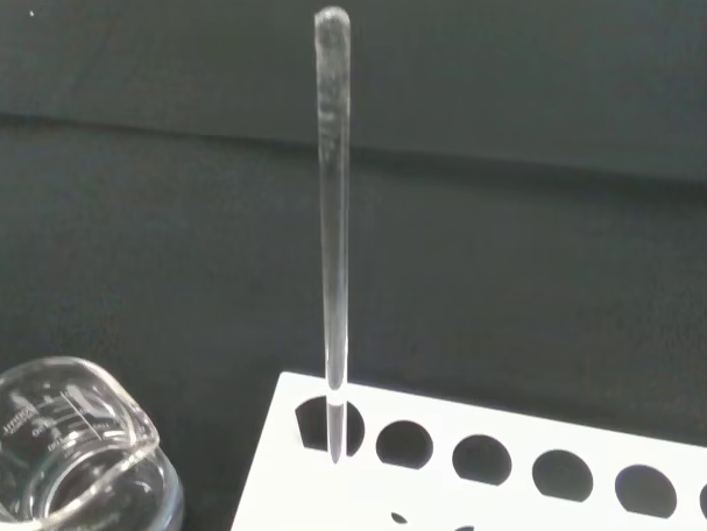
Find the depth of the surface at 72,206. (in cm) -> Somewhere near 46.0cm.
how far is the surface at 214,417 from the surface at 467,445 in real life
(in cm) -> Around 15.5cm, point to point.
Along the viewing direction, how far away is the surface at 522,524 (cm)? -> 24.6cm.
